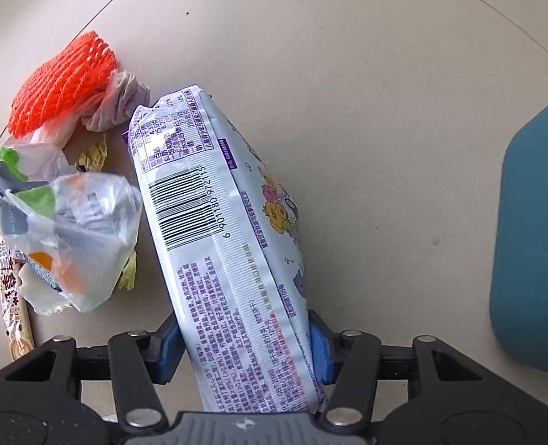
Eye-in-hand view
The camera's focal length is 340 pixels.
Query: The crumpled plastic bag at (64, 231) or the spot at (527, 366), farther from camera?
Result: the spot at (527, 366)
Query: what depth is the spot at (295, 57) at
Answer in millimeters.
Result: 255 millimeters
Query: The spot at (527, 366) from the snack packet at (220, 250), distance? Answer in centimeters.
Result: 27.6 centimeters
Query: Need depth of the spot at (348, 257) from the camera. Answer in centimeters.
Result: 22.6 centimeters
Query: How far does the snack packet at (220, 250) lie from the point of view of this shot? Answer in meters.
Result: 0.121 meters
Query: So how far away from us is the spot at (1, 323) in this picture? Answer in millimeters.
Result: 206 millimeters
